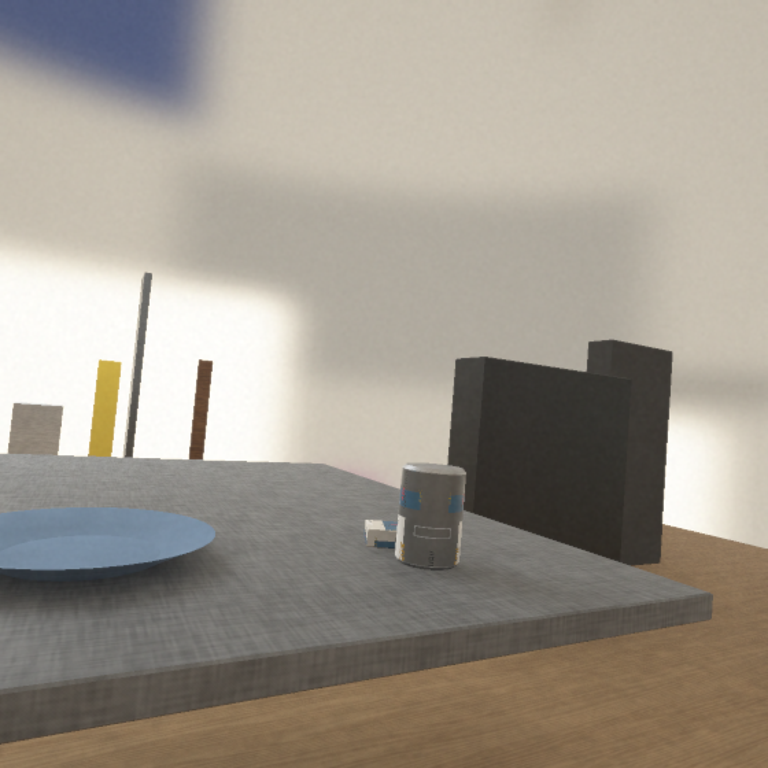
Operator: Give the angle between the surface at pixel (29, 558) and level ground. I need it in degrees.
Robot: about 0°
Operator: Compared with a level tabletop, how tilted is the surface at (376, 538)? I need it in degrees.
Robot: about 90°
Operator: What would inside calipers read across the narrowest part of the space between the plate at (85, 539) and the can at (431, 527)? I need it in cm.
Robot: about 19.9 cm
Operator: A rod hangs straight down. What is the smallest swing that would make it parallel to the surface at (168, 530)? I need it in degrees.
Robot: about 66°
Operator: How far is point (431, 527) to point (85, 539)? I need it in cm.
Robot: about 37.3 cm
